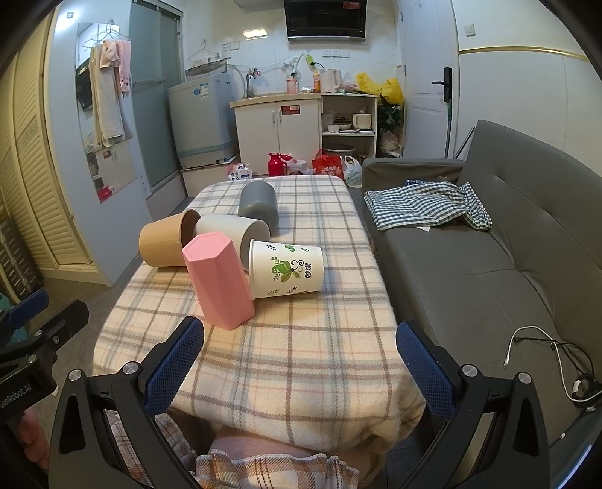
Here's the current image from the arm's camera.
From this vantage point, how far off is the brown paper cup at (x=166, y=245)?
28.5 cm
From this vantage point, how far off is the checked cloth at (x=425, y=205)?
80.0 cm
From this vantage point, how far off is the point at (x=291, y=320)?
25.0 cm
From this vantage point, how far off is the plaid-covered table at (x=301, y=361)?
20.8 cm
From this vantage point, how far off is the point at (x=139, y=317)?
25.0 cm
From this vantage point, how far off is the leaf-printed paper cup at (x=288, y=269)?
24.5 cm
